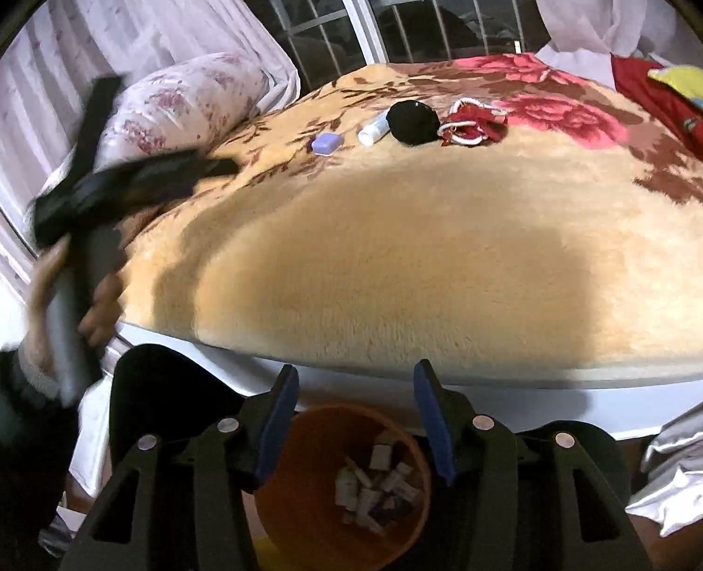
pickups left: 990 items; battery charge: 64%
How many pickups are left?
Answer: There are 990 items left to pick up.
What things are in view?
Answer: There is a lavender case, a white tube, a round black item, a red item with white cord, a pillow and an orange bin holding small items.
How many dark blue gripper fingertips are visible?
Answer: There are two dark blue gripper fingertips.
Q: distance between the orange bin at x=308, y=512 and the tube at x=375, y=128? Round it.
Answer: 59 centimetres.
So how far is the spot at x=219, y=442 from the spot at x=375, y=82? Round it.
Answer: 67 centimetres.
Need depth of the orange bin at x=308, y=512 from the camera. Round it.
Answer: 37 centimetres.
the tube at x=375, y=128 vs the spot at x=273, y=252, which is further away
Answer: The tube at x=375, y=128.
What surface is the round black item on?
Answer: A bed with a floral cover
